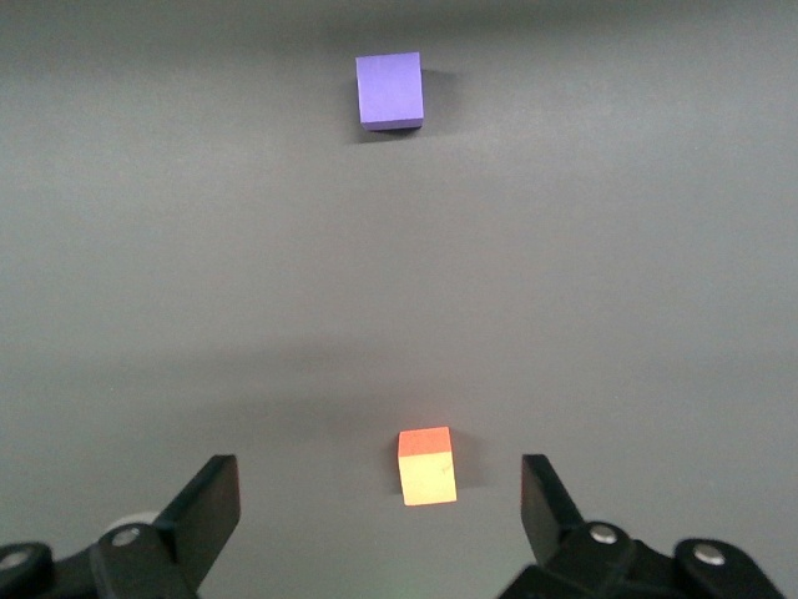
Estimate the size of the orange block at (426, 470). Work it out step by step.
Physical size ≈ 8.3 cm
Edge pixels: (422, 430), (430, 503)
Size in the image = sqrt((430 - 422)^2 + (503 - 430)^2) = 73 px
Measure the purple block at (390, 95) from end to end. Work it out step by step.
Physical size ≈ 6.7 cm
Edge pixels: (387, 56), (393, 129)
Size in the image = sqrt((393 - 387)^2 + (129 - 56)^2) = 73 px
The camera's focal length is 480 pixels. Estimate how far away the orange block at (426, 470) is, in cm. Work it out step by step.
Depth = focal length * physical size / size in the image = 480 * 8.3 / 73 = 54.6 cm
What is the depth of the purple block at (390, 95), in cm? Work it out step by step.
Depth = focal length * physical size / size in the image = 480 * 6.7 / 73 = 44.1 cm
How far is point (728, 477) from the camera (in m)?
0.593
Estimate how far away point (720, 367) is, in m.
0.565
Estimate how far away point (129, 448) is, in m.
0.609
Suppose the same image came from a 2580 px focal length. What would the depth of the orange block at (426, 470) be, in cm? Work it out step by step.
Depth = focal length * physical size / size in the image = 2580 * 8.3 / 73 = 293.3 cm
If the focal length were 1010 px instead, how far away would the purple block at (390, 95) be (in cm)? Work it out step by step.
Depth = focal length * physical size / size in the image = 1010 * 6.7 / 73 = 92.7 cm
